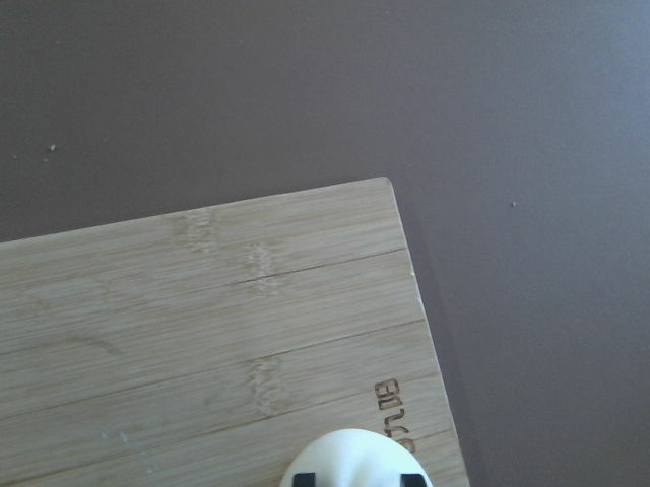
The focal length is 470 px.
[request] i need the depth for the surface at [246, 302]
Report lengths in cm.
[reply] 18.8cm
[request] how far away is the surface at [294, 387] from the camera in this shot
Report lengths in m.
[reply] 0.185m
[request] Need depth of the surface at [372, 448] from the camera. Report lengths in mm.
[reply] 165mm
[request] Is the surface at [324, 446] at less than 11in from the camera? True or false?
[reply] True
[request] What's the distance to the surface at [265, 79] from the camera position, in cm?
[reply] 22.7cm
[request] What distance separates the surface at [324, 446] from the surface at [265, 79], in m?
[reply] 0.165m
